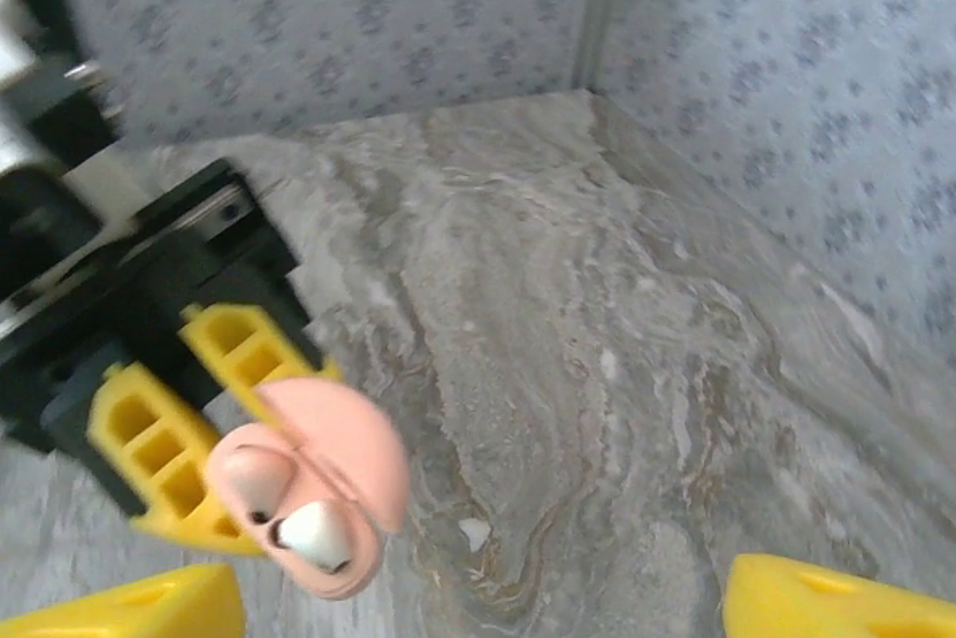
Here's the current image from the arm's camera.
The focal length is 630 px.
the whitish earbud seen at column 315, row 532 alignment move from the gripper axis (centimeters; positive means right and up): (-3.6, -2.2)
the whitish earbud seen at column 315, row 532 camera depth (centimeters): 13.7
